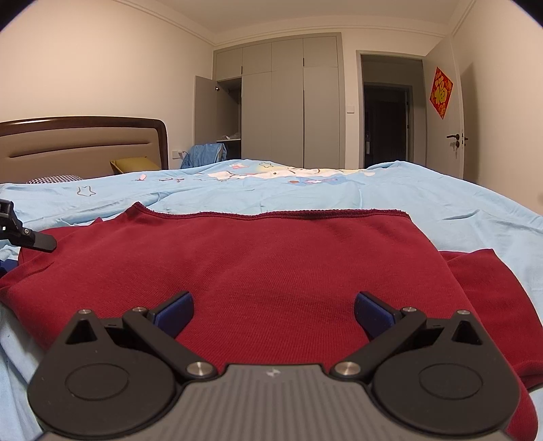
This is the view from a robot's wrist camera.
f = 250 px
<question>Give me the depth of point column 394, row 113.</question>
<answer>3.793 m.</answer>
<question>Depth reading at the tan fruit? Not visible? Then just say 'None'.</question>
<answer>None</answer>
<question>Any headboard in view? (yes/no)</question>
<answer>Yes.</answer>
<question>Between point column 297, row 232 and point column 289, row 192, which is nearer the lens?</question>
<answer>Point column 297, row 232.</answer>
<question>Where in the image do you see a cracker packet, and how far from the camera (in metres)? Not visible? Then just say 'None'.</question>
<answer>None</answer>
